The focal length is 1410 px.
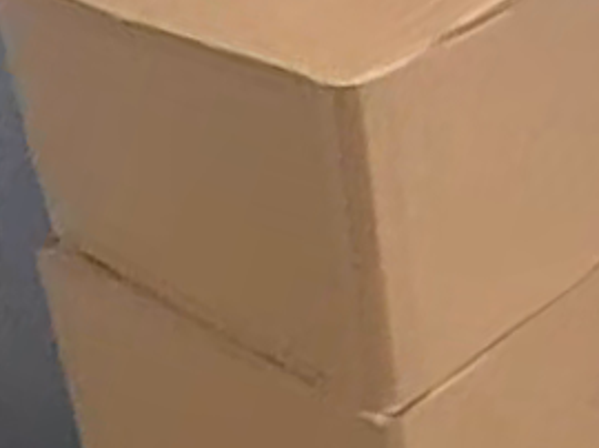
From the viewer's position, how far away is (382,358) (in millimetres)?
482

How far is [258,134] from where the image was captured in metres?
0.463

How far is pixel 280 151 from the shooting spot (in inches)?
18.00

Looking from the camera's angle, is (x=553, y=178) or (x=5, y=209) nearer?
(x=553, y=178)

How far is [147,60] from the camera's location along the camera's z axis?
499 mm

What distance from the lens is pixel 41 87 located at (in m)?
0.563

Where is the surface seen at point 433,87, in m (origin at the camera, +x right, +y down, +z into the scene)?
(0.042, -0.043, 0.446)

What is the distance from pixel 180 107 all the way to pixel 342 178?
0.082m

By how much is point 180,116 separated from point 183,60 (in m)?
0.026

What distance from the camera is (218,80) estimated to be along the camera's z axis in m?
0.470

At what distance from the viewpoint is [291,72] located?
429 mm

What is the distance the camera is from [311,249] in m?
0.474

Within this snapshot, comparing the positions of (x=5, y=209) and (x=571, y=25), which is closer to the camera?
(x=571, y=25)

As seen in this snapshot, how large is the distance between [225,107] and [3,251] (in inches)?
18.58

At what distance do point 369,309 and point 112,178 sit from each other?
13.5 centimetres

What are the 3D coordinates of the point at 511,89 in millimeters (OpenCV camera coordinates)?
(69, -44, 466)

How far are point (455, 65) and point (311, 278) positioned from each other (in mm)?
90

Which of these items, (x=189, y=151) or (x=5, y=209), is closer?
(x=189, y=151)

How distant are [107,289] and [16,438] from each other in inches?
15.99

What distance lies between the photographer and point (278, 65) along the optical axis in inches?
17.09

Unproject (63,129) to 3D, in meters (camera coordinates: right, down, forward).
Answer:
(-0.094, -0.038, 0.563)
